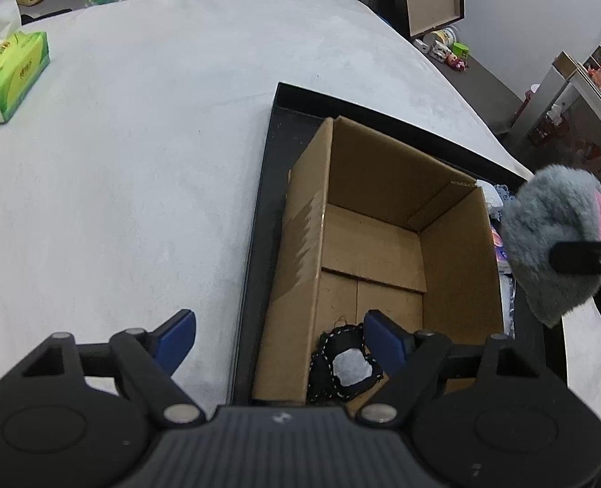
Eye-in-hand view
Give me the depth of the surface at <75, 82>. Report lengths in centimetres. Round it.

The surface at <75, 82> appears at a camera distance of 32 cm.

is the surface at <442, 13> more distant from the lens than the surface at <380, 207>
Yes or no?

Yes

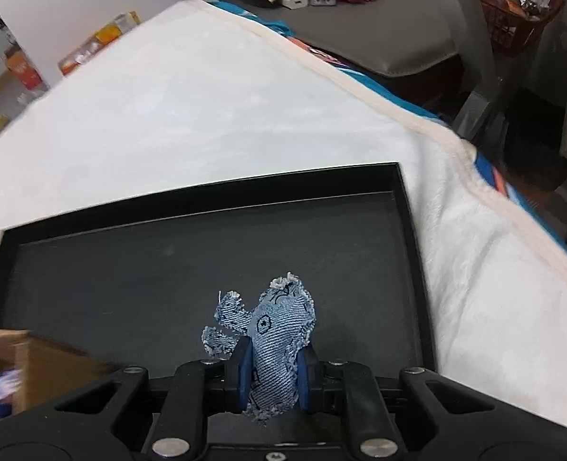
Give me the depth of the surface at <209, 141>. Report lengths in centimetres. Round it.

The surface at <209, 141> appears at a camera distance of 36 cm.

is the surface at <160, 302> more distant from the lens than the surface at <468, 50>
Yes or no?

No

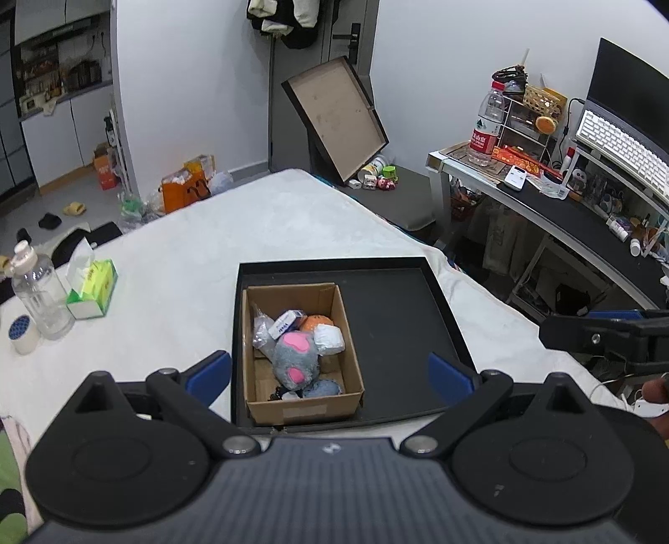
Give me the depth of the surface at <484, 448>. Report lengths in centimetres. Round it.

The surface at <484, 448> appears at a camera distance of 5 cm.

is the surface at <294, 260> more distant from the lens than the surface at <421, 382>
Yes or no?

Yes

